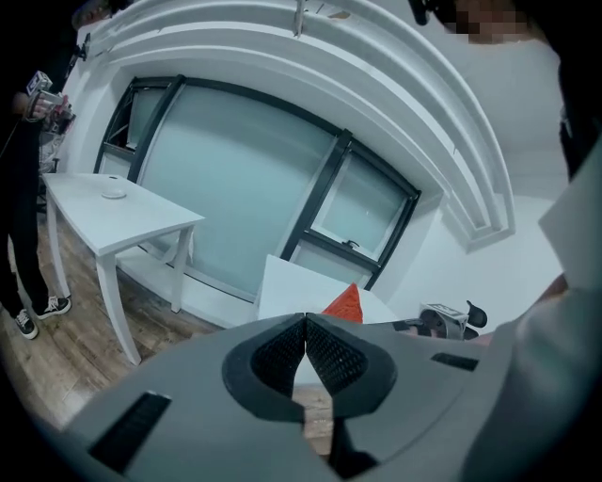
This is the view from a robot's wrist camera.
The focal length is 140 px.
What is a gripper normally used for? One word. Grasping
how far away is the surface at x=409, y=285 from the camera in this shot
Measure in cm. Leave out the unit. 99.5
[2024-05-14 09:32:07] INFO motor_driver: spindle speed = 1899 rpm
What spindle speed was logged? The logged spindle speed was 1899 rpm.
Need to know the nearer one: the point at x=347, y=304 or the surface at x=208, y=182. point at x=347, y=304
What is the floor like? Wood-look planks
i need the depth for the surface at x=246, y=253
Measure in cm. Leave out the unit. 112.8
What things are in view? White tables, a large frosted window, an orange-red object, a gripper and parts of people are in view.
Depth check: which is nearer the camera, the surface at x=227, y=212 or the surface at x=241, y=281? surface at x=227, y=212
